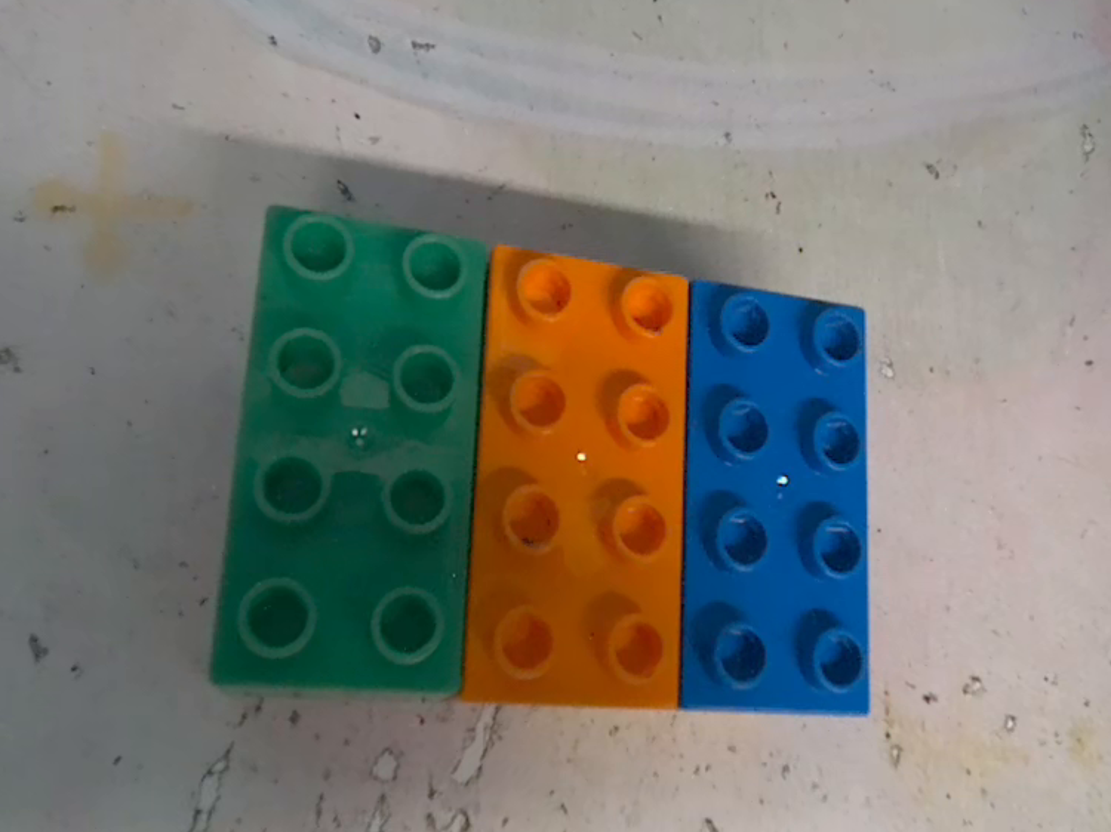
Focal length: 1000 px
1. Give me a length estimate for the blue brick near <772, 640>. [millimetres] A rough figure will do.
Around 62 millimeters.
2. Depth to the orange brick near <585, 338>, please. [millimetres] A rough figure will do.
Around 154 millimeters.
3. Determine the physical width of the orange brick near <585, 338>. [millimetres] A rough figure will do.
Around 31 millimeters.
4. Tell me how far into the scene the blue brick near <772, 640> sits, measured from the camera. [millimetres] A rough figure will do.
Around 153 millimeters.
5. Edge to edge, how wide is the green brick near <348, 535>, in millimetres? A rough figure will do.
Around 32 millimeters.
